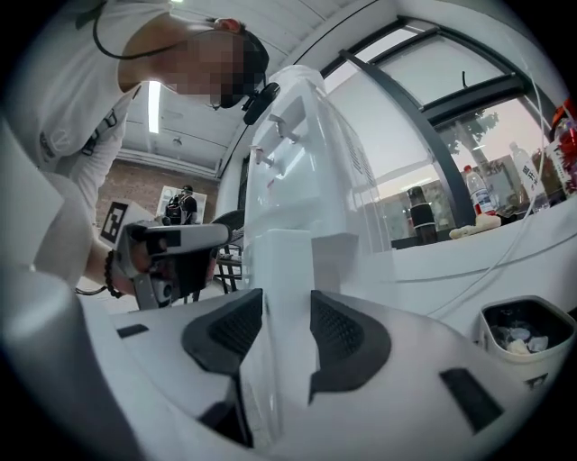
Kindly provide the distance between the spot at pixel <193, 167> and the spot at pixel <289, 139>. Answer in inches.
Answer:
about 136.5in
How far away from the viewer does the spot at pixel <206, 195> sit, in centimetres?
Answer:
about 310.8cm
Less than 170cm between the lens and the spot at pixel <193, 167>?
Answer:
nope
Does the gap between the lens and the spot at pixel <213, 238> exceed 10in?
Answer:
nope
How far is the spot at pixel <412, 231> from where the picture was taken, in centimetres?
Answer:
about 57.2cm
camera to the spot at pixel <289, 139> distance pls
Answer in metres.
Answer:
about 0.316m
